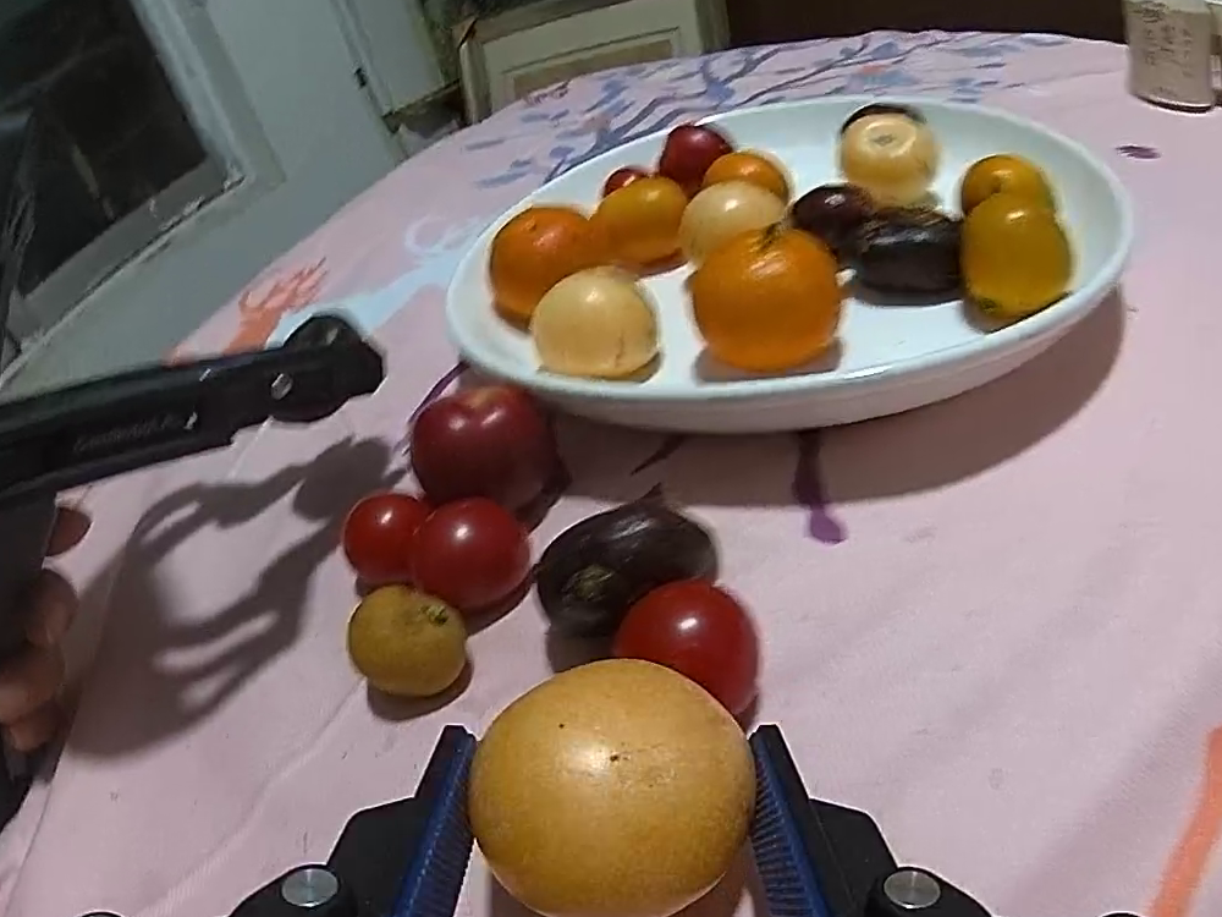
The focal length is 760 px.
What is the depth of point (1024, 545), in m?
0.16
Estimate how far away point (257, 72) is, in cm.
114.1
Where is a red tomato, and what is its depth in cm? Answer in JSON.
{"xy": [694, 630], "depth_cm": 14.0}
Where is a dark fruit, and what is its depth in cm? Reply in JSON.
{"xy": [612, 558], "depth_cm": 15.1}
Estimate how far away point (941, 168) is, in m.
0.28
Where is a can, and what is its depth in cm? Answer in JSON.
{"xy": [1156, 23], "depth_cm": 29.5}
